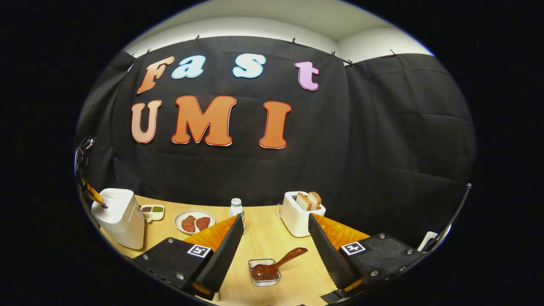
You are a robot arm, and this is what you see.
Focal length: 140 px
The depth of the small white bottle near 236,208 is 17.9 in.
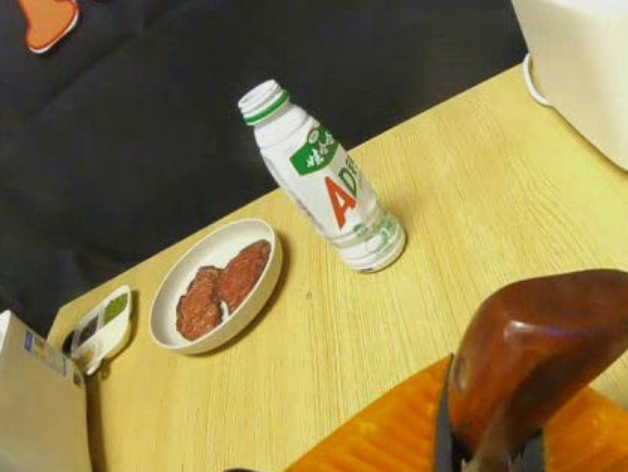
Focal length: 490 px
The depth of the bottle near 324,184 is 14.7 in.
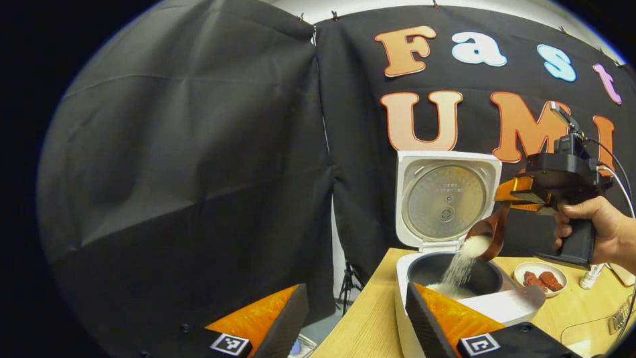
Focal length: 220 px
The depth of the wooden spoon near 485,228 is 10.7 in.
